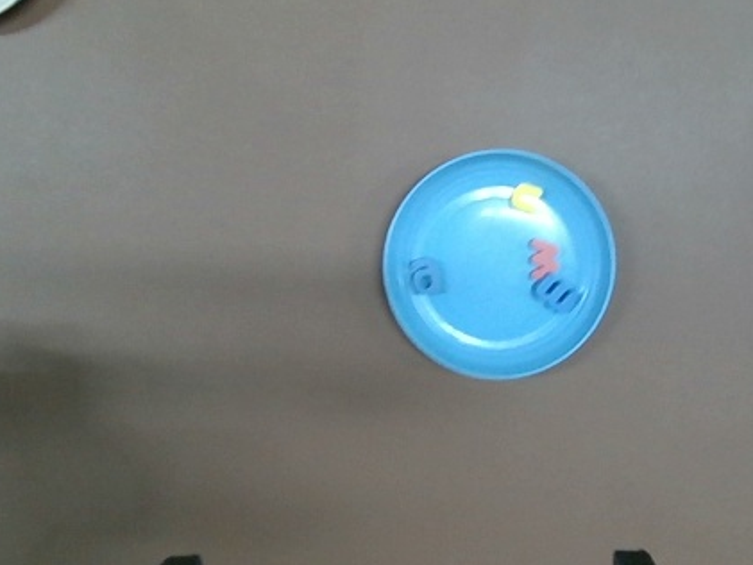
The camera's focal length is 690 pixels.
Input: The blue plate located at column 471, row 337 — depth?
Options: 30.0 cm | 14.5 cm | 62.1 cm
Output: 62.1 cm
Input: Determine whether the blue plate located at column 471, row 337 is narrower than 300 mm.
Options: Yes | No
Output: Yes
